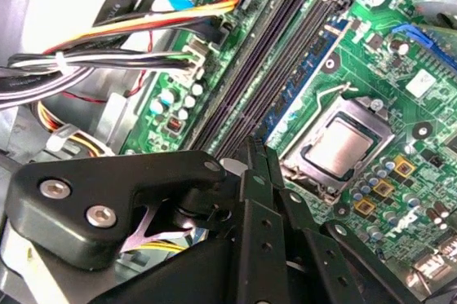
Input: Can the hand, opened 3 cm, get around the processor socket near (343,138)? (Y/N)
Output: N.
